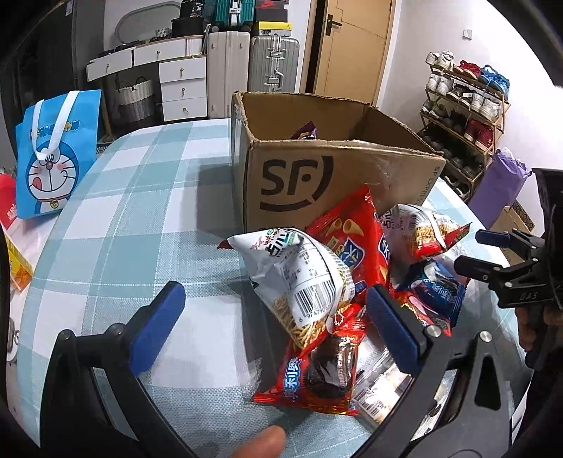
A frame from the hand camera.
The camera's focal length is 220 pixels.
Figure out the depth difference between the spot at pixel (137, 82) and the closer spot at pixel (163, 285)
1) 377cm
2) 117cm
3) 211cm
2
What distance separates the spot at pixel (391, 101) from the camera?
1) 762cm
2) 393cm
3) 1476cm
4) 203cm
4
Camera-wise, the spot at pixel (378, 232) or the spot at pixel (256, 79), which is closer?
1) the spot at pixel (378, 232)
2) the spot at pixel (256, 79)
1
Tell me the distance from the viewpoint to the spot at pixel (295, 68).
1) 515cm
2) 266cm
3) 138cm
3
